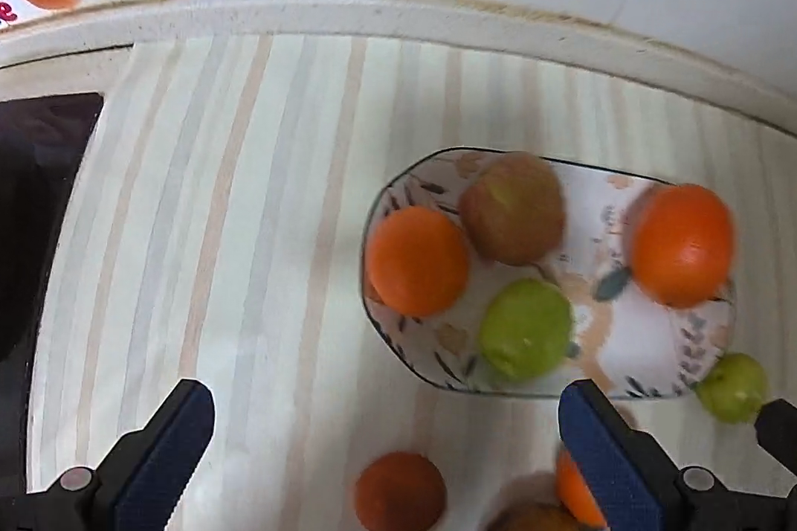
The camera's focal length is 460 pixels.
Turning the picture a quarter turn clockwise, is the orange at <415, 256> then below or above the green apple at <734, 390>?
Above.
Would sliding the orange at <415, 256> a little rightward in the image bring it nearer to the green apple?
Yes.
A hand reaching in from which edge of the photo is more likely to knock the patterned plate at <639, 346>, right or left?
Right.
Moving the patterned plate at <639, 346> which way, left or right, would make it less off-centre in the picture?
Left.
